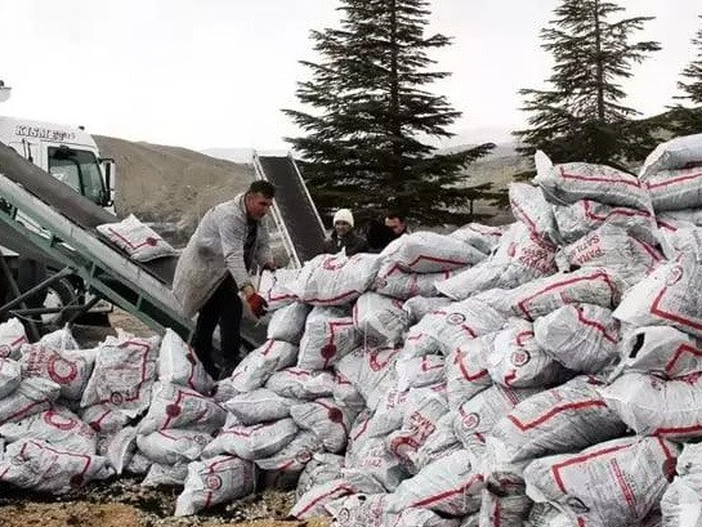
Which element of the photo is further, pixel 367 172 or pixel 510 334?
pixel 367 172

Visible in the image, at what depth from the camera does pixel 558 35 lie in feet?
90.3

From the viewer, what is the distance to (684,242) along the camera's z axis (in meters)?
4.08

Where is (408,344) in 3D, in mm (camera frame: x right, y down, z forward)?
(288, 405, 4668)

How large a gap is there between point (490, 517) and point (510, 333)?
0.80 metres

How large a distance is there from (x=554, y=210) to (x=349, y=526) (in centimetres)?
181

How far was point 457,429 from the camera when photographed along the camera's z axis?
12.8ft

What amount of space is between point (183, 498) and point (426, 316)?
1561 millimetres

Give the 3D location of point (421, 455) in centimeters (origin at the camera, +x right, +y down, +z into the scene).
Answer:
(30, 82, 402)

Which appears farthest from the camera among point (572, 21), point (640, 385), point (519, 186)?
point (572, 21)

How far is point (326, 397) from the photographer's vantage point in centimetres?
507

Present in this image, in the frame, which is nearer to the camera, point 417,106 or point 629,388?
point 629,388

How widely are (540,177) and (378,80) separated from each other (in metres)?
19.5

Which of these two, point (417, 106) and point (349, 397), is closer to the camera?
point (349, 397)

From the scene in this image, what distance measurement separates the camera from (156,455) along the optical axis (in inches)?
208

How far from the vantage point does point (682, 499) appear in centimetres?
278

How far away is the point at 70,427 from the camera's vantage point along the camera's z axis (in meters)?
5.37

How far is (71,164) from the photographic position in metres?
10.4

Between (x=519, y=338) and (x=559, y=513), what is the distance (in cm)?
78

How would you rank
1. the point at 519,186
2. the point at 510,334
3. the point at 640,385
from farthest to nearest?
the point at 519,186
the point at 510,334
the point at 640,385

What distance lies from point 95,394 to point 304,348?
4.56 feet

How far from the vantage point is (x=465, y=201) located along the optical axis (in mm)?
22964

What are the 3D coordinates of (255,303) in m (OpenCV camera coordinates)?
(-0.58, 0.24, 5.62)
